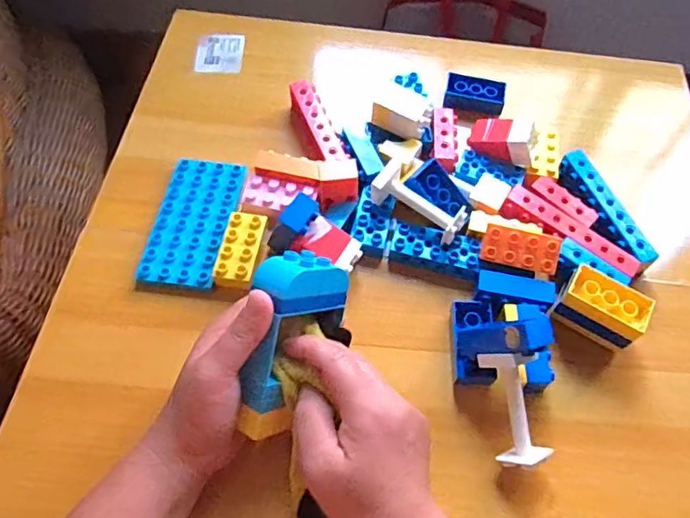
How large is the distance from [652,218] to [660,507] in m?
0.298

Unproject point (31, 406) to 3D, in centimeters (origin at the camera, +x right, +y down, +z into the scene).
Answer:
(-22.9, 10.8, 44.5)

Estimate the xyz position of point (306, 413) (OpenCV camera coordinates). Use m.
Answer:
(-0.023, 0.097, 0.364)

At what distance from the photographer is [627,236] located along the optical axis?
0.480 meters

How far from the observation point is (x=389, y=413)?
1.172 ft

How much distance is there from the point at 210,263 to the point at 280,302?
0.478 feet

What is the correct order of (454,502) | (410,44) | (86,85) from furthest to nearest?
(86,85)
(410,44)
(454,502)

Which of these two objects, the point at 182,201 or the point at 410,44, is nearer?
the point at 182,201

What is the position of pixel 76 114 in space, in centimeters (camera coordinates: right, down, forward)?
(-40.1, -22.0, 87.9)

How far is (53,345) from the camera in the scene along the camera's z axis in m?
0.463

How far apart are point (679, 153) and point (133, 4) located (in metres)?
1.004

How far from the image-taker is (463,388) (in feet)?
1.462

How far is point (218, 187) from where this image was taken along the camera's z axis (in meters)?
0.528

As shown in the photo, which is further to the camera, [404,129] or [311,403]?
[404,129]

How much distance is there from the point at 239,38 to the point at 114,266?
29.8cm

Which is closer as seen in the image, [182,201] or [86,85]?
[182,201]

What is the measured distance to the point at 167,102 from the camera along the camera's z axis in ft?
1.928

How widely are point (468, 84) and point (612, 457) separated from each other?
380mm

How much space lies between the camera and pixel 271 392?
0.376 m

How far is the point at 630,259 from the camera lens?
0.465 metres

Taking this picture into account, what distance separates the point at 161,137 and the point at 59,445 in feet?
0.933

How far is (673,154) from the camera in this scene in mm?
583

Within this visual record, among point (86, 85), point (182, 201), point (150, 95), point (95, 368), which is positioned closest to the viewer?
point (95, 368)
